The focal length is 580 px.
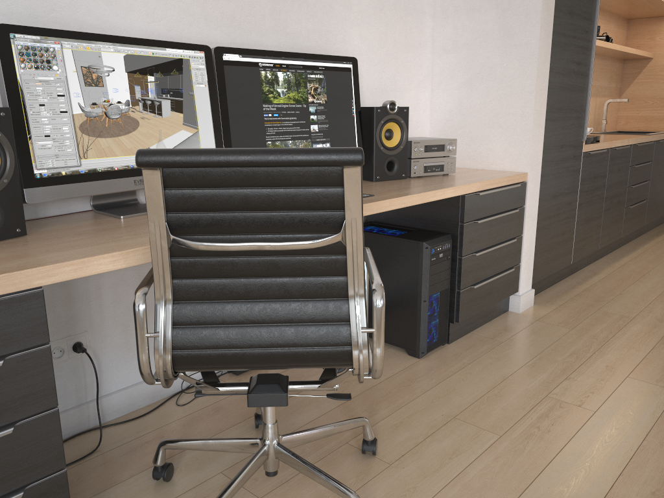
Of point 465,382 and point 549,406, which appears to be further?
point 465,382

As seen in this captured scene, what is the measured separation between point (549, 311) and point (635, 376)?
30.5 inches

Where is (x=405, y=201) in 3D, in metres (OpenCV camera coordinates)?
(0.28, -0.18, 2.16)

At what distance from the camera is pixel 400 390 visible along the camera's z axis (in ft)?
7.35

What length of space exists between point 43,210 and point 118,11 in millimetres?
676

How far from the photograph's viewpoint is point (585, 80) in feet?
10.8

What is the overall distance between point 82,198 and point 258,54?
2.70ft

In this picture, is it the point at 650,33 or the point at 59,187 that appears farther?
the point at 650,33

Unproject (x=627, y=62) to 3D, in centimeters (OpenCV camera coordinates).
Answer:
(283, -179, 552)

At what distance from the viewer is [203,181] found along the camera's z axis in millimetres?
1215

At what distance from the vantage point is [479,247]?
2.66 m

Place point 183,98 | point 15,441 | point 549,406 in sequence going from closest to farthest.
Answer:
point 15,441
point 183,98
point 549,406

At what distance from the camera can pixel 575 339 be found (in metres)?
2.73

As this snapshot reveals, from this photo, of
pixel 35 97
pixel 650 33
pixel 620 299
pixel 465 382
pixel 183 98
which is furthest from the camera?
pixel 650 33

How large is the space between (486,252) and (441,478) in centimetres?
127

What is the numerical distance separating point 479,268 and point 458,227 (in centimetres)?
28

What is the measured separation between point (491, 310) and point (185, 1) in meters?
2.02

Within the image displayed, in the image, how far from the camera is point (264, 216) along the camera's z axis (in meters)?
1.27

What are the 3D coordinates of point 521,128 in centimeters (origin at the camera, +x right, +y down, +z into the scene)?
(96, -61, 290)

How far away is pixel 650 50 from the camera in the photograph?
537 centimetres

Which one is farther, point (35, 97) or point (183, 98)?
point (183, 98)

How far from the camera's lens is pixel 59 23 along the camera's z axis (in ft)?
5.63

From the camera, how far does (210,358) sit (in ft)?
4.55
